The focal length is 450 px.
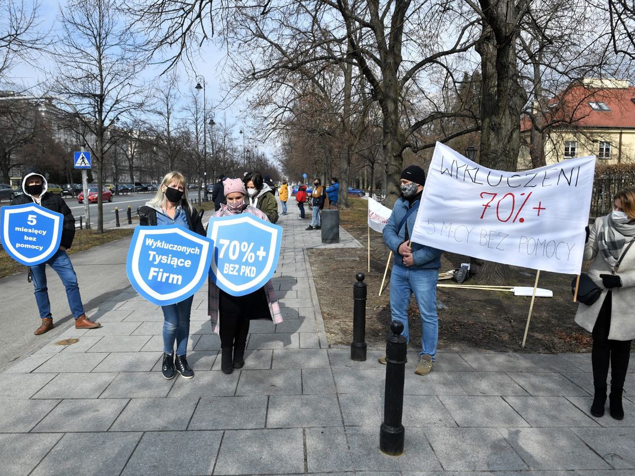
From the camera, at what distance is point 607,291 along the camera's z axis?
3.43m

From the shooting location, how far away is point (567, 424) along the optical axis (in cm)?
339

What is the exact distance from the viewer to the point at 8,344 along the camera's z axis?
16.7 feet

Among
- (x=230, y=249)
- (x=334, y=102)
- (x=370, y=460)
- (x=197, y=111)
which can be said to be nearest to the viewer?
(x=370, y=460)

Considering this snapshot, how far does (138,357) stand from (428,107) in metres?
17.7

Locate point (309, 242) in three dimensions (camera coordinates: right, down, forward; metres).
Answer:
(-0.27, 0.14, 14.20)

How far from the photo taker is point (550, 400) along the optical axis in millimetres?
3765

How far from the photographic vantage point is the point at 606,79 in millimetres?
10709

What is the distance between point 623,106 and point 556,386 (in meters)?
14.8

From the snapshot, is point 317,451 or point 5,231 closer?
point 317,451

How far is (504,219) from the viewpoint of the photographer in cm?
453

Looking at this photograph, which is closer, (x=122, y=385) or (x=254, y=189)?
(x=122, y=385)

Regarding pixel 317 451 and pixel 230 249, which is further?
pixel 230 249

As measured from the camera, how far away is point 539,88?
504 inches

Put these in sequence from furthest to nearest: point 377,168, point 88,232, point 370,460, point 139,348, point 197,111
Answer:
point 377,168, point 197,111, point 88,232, point 139,348, point 370,460

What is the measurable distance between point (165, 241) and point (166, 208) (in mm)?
389

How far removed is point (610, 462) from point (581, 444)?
0.72 feet

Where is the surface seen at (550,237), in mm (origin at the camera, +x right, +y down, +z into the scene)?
(2286, -3, 4403)

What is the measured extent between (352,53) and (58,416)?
10.5 m

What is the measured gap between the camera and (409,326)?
5796mm

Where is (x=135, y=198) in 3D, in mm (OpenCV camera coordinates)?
(-21180, -4598, 51692)

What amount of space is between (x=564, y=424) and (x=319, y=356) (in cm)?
224

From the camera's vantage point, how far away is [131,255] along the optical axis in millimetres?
3664
